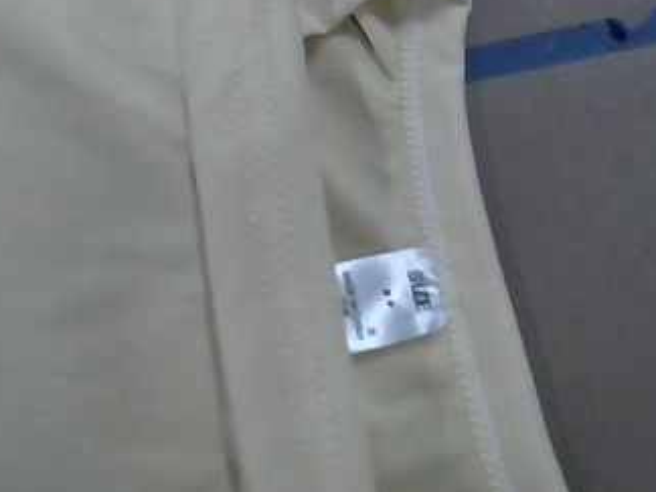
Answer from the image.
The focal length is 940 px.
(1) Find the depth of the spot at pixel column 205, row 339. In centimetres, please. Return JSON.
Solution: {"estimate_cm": 22.1}
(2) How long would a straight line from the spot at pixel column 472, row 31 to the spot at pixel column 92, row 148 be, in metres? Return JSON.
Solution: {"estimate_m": 0.101}
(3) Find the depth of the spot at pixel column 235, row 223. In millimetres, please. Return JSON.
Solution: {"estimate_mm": 221}
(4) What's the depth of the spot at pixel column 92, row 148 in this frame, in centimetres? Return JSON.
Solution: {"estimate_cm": 24.0}
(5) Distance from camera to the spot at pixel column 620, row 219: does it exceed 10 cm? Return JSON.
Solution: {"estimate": true}
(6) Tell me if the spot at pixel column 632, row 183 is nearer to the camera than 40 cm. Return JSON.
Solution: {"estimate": true}
